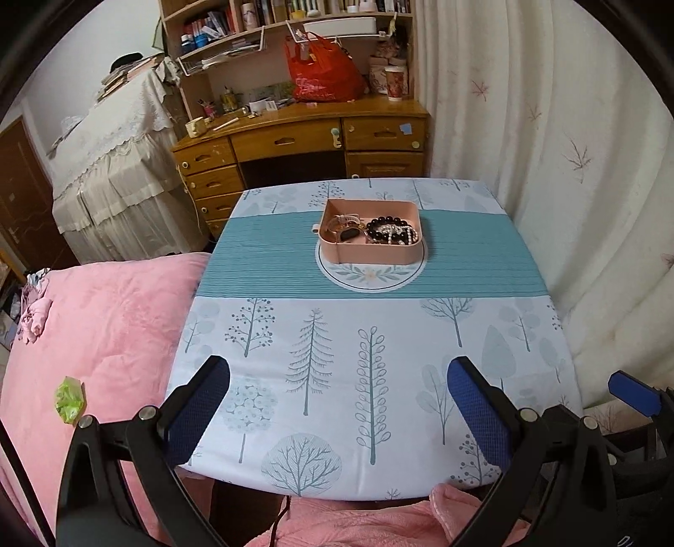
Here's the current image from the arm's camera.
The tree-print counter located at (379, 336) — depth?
36.0 centimetres

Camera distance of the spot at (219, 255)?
50.5 centimetres

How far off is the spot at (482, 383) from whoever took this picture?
8.4 centimetres

